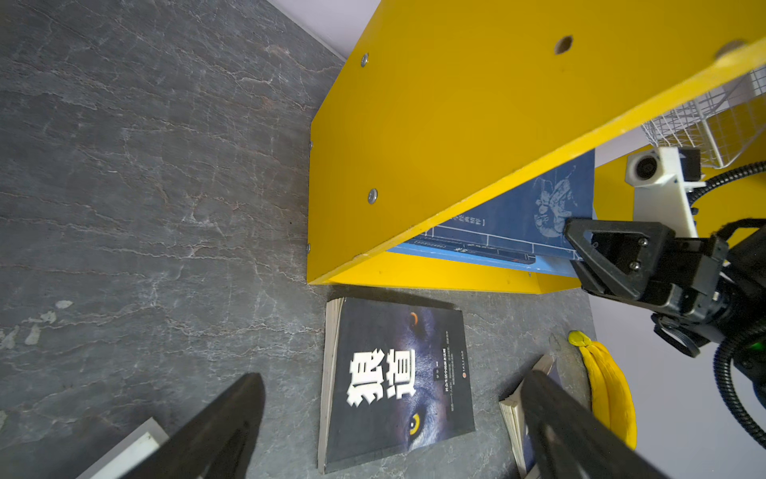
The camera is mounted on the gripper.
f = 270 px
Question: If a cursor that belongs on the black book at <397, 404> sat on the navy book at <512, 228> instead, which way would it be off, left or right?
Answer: right

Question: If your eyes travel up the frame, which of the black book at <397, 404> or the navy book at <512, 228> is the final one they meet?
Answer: the navy book

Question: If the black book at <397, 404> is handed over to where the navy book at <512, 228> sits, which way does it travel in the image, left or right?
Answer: right

